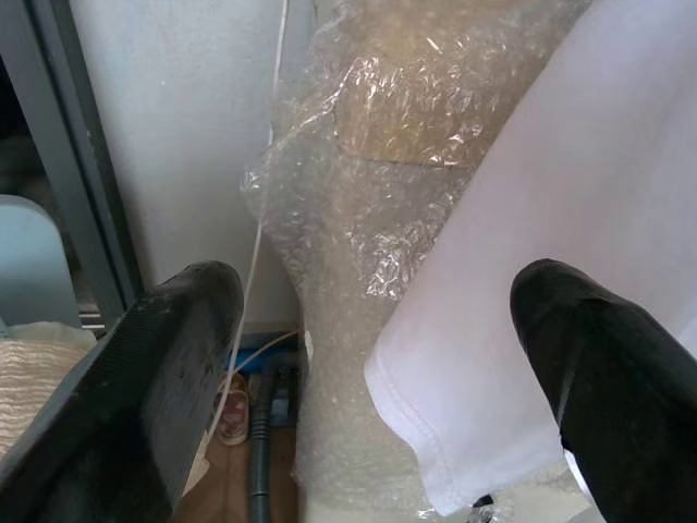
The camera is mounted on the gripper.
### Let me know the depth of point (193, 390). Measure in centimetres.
about 7.3 centimetres

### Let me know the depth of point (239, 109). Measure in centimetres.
about 73.4 centimetres

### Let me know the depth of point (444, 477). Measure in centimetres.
about 18.4 centimetres

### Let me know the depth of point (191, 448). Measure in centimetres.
about 7.4 centimetres

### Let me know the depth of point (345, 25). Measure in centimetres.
about 16.8 centimetres

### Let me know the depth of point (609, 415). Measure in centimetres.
about 6.9 centimetres

